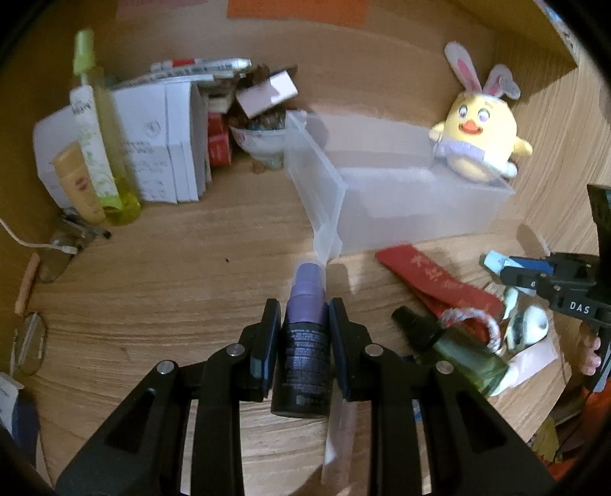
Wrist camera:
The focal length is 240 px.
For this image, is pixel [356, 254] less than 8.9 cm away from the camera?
nope
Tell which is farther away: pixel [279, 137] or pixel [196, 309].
pixel [279, 137]
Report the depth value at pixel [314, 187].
18.8 cm
